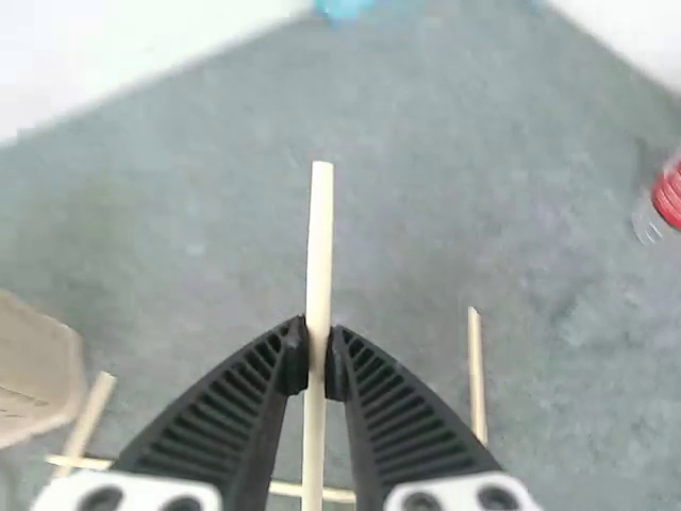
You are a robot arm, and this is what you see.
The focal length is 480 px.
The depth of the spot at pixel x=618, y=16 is 0.417 m.
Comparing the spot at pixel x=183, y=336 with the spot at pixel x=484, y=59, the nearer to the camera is the spot at pixel x=183, y=336.
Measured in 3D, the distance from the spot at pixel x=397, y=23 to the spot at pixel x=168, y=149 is 0.242 m.
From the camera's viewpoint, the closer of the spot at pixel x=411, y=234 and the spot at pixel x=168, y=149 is the spot at pixel x=411, y=234.
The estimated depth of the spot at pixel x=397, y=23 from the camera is 0.458 m.
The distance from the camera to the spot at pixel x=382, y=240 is 0.353 m.
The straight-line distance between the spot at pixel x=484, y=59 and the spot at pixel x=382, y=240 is 0.198 m.
